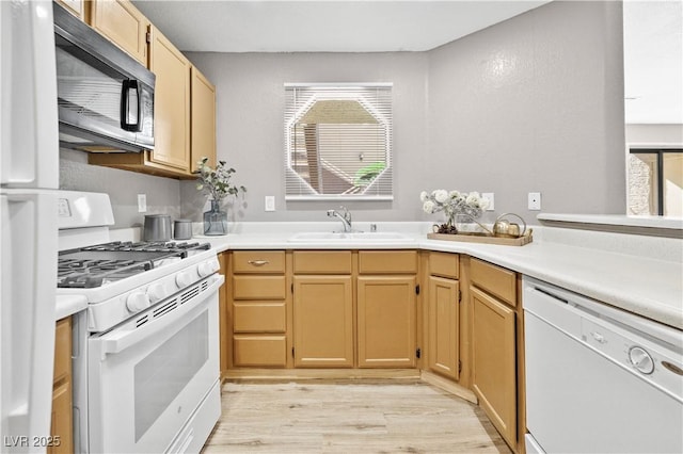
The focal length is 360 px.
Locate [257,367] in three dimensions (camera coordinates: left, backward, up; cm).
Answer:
(52, -221, -86)

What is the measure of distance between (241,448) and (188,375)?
0.47 m

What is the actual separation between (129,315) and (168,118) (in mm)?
1376

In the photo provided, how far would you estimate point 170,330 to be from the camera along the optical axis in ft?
4.22

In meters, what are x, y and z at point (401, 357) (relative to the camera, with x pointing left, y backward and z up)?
(-0.37, -2.19, -0.80)

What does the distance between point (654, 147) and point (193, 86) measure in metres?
6.52

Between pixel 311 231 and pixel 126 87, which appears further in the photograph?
pixel 311 231

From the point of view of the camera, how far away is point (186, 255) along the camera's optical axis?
1502 millimetres

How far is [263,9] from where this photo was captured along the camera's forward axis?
222 centimetres

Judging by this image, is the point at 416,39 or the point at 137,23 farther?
the point at 416,39

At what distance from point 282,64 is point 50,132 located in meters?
2.46

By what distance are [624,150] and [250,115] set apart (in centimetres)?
246

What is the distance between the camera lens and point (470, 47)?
2.55 m

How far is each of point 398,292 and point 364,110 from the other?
4.75 feet

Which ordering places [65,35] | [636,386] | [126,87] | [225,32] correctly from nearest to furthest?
[636,386], [65,35], [126,87], [225,32]

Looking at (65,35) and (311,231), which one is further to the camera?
(311,231)

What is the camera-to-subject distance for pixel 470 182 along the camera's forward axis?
2.58 meters

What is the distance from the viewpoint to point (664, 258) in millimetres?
1343

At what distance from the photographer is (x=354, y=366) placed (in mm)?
2201

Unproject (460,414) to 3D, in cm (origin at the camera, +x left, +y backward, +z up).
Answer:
(-62, -187, -97)

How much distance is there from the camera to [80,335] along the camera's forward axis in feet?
3.03

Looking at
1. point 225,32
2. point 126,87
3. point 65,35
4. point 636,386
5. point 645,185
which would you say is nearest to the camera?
point 636,386

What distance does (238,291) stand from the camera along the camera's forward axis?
2.18 m
